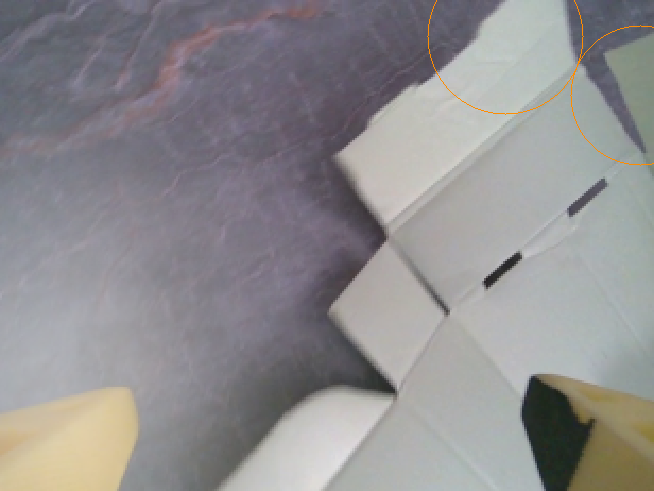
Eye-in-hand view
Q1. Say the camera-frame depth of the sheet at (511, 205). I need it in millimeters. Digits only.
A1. 161

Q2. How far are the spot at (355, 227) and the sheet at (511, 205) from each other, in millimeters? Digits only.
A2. 63

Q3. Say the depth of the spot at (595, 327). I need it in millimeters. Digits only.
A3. 184

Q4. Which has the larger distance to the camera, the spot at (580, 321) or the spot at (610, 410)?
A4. spot at (580, 321)

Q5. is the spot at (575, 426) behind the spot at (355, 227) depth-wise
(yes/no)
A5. no

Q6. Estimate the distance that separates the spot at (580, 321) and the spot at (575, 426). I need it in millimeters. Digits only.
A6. 129

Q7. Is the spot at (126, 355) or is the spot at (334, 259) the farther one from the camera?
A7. spot at (334, 259)

